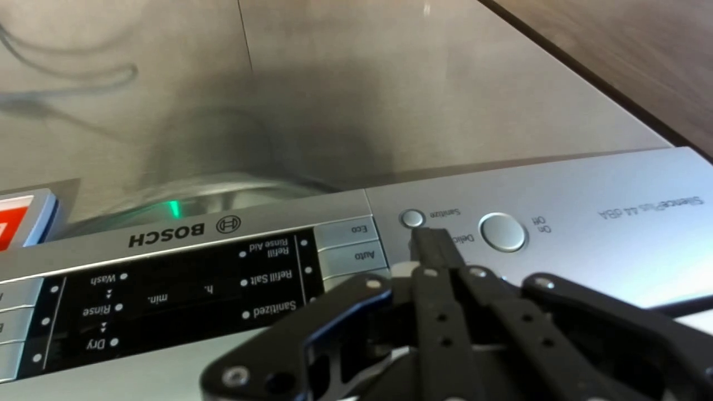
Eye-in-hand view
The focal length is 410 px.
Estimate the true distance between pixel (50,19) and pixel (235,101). Around 358 millimetres, point to point.
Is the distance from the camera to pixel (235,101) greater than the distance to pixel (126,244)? yes
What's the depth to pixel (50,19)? Around 495 millimetres.
